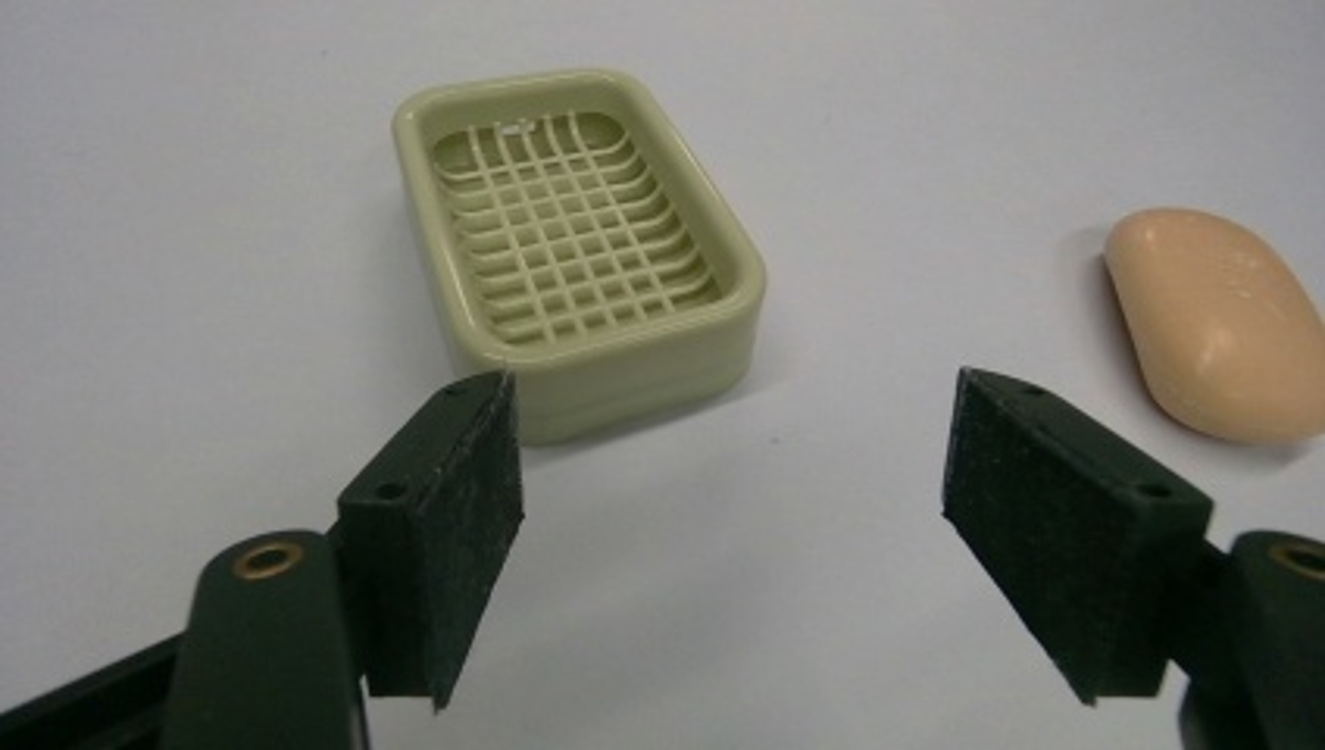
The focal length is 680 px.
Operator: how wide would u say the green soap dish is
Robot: I'd estimate 8.6 cm.
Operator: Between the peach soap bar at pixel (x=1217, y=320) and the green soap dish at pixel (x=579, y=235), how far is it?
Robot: Estimated: 19.2 cm.
